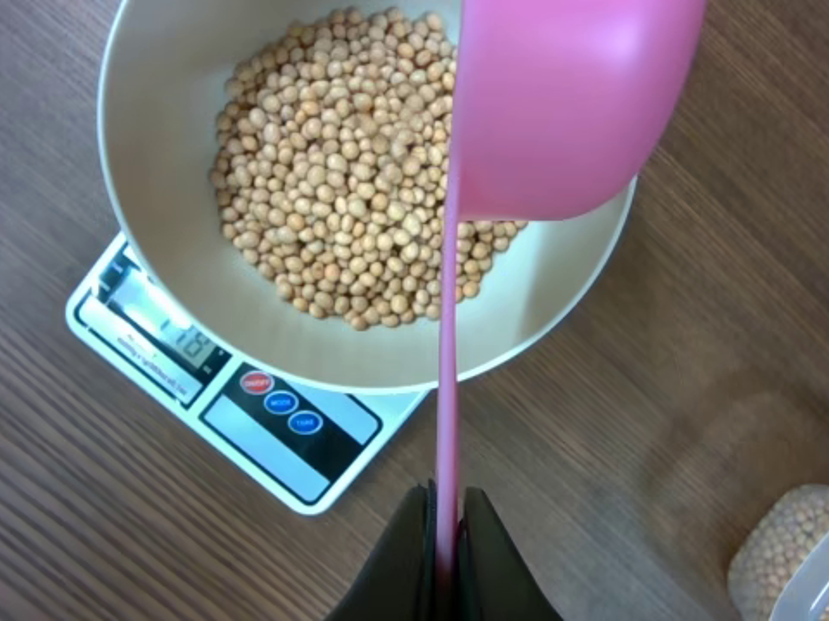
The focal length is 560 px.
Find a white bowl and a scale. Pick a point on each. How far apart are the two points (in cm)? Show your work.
White bowl: pixel (182, 40), depth ≈ 18.7 cm
Scale: pixel (301, 433), depth ≈ 25.5 cm
Difference in the image plane ≈ 14.9 cm
Depth difference = 25.5 - 18.7 = 6.8 cm
Total distance = √(difference in the image plane² + depth difference²) = √(14.9² + 6.8²) = 16.4 cm
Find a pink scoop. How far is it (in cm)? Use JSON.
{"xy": [574, 66], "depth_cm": 9.8}
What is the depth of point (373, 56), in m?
0.22
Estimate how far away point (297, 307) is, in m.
0.22
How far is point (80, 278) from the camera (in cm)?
26.4
